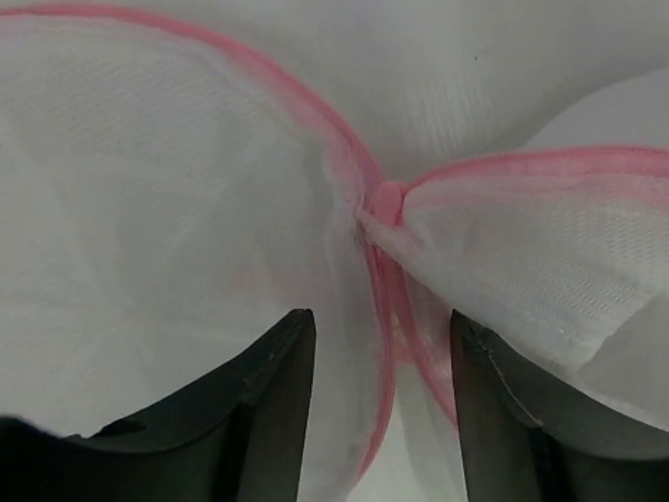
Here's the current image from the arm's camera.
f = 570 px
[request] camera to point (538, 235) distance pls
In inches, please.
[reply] 4.8 inches
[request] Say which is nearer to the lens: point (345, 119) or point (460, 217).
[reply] point (460, 217)
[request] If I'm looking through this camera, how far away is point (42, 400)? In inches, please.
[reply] 6.3 inches
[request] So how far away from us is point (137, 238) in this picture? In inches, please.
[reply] 6.2 inches
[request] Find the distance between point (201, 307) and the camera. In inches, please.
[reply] 6.4 inches
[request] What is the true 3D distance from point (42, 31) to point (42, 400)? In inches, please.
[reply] 3.9 inches
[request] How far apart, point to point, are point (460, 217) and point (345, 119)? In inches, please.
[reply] 1.9 inches
